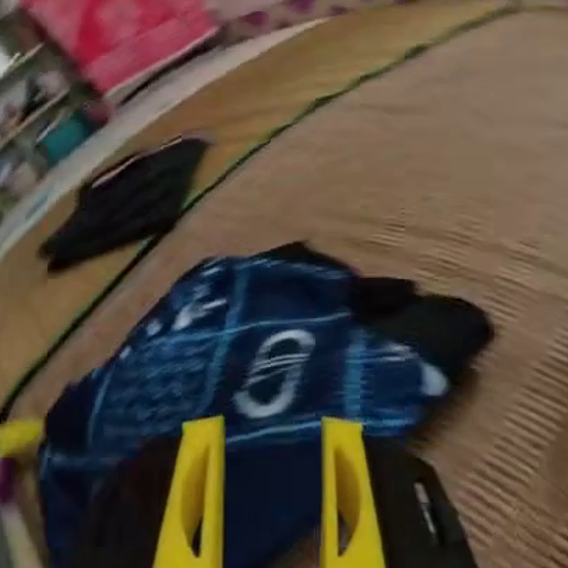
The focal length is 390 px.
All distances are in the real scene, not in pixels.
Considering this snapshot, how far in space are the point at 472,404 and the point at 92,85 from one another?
262.1 centimetres

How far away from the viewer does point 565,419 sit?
0.189m

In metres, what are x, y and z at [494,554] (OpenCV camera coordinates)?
(0.112, 0.127, 0.150)

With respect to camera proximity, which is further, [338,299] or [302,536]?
[338,299]

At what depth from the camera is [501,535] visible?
156 mm

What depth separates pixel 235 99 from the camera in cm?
103.3

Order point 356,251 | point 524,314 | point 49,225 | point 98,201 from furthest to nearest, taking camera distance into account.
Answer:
point 49,225 > point 98,201 > point 356,251 > point 524,314

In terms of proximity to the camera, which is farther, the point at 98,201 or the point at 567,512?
the point at 98,201

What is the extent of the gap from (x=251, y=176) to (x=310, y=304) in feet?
1.123

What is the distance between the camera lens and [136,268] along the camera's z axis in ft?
1.780

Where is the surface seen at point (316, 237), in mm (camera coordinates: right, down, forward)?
(32, -48, 413)

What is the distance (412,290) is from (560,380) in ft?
0.393

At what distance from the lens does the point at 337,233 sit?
40.5cm

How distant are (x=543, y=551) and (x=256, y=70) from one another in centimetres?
141.1

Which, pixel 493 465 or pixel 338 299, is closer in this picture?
pixel 493 465

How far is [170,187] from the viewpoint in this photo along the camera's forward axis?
643mm

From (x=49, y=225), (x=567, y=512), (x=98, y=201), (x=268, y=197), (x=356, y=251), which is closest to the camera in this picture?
(x=567, y=512)

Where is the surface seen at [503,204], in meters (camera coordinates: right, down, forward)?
(0.200, -0.086, 0.347)

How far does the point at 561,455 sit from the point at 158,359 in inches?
12.11

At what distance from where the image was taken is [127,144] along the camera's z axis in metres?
1.299

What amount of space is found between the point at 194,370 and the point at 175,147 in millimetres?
601

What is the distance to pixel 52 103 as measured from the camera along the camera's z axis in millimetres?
2232

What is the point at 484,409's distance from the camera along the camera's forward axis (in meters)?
0.214
